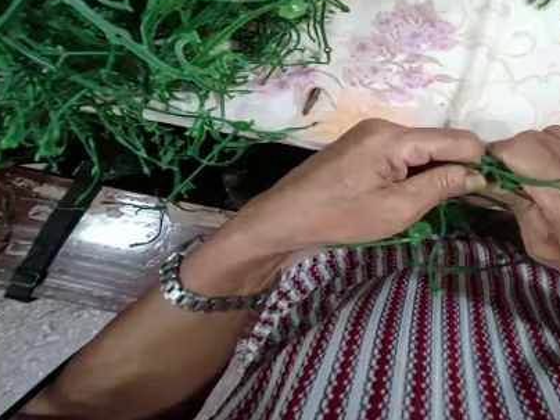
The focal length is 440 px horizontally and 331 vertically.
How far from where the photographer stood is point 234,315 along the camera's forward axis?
27.0 cm

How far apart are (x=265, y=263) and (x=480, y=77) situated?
182mm

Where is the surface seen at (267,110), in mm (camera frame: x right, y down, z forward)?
(-11, -80, 285)

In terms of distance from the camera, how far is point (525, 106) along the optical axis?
244mm

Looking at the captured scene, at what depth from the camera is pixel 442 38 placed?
253 millimetres

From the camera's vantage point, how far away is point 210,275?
0.784 ft

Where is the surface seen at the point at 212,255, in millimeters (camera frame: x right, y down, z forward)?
(-26, 23, 234)

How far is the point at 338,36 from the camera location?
0.270 meters

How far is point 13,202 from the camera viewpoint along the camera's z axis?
684 millimetres

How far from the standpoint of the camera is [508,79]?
0.244 metres

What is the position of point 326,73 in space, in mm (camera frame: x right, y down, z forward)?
(24, -112, 275)

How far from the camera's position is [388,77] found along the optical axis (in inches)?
10.44

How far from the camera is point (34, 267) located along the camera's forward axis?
672 millimetres

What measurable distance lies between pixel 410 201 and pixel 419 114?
0.362 ft
